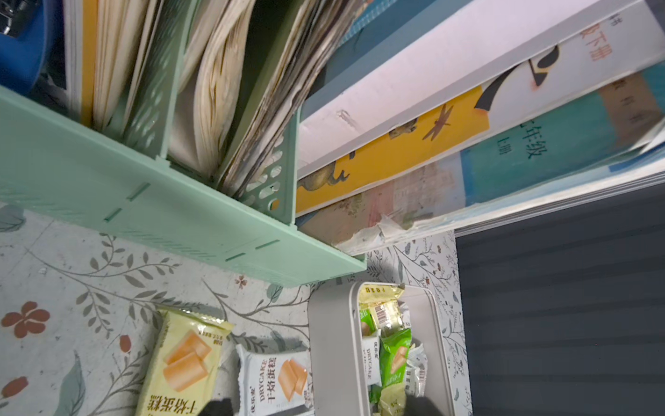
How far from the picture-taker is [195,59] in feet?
0.527

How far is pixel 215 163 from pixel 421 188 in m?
0.144

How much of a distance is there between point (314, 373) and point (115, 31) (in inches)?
10.69

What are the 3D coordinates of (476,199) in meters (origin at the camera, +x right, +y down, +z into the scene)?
(0.077, -0.003, 0.176)

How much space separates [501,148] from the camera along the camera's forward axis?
7.16 inches

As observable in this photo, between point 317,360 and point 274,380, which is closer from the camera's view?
point 274,380

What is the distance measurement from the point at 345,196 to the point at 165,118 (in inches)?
5.35

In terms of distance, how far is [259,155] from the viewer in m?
0.193

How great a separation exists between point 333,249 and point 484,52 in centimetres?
13.9

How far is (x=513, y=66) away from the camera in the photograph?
0.191 m

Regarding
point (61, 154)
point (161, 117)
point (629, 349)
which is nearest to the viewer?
point (61, 154)

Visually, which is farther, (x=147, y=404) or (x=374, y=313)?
(x=374, y=313)

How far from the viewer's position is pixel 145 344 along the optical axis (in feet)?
0.604

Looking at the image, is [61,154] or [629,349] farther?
[629,349]

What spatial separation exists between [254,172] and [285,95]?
69 millimetres

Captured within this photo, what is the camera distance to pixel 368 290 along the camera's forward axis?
0.998 ft

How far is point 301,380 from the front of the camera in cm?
25.2

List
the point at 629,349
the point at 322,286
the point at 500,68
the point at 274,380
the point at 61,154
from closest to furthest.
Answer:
1. the point at 61,154
2. the point at 500,68
3. the point at 274,380
4. the point at 322,286
5. the point at 629,349

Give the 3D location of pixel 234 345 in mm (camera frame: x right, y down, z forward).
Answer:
(-76, 99, 231)

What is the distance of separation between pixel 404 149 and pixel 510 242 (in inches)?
25.05

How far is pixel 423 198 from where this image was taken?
0.198 meters

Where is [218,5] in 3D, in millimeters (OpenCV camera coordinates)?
(-50, -82, 141)

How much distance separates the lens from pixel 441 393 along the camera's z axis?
15.14 inches
